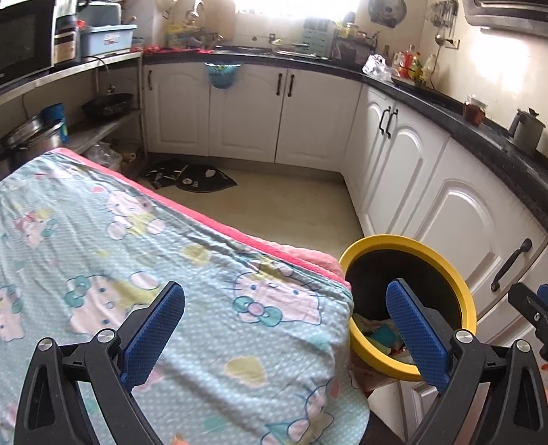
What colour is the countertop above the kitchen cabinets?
Black

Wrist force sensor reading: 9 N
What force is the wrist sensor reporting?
The wrist sensor is reporting 9 N.

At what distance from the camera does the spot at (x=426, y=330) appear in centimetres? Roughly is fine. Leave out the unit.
7

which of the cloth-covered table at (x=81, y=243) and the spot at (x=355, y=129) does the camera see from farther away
spot at (x=355, y=129)

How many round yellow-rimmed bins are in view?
There is one round yellow-rimmed bin.

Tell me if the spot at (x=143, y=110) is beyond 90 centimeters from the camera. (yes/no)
yes

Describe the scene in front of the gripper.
This is a kitchen with pale cabinets running along two walls under a dark countertop holding various kitchen items. In the foreground is a surface covered by a light blue patterned cloth with pink edging, with an open bin beside it. A dark patterned mat lies on the floor near the cabinets.

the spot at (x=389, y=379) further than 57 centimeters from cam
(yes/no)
no

